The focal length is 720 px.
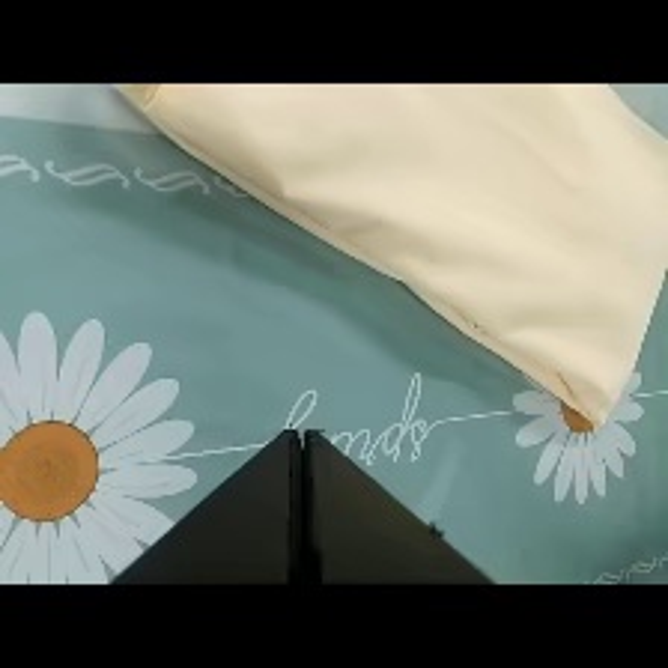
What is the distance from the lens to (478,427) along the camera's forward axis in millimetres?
391

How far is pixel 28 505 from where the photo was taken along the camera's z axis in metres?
0.27

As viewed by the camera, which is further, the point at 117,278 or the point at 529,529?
the point at 529,529

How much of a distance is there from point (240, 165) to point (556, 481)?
262mm

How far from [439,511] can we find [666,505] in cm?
20.4

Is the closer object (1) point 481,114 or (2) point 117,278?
(2) point 117,278

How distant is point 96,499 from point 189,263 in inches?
4.07

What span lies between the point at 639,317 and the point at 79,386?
1.174 ft

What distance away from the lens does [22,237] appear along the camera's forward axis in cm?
26.9

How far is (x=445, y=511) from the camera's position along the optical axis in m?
0.38

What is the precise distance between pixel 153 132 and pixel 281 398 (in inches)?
5.02

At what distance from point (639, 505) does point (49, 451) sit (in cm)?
37.6

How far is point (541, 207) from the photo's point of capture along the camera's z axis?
0.42 meters

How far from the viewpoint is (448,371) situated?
380 millimetres

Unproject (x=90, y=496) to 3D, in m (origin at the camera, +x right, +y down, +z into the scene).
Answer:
(-0.086, 0.059, 0.281)

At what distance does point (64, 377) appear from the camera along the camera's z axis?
0.907 ft

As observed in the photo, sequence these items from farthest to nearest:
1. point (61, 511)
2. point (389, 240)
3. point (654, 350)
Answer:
point (654, 350)
point (389, 240)
point (61, 511)

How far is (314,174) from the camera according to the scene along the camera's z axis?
0.34 meters

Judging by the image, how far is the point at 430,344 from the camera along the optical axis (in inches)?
14.73

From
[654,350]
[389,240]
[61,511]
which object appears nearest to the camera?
[61,511]

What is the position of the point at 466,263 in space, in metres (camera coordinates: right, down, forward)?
(0.084, -0.044, 0.387)

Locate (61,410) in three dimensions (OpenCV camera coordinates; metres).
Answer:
(-0.096, 0.025, 0.275)

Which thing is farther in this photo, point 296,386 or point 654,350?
point 654,350
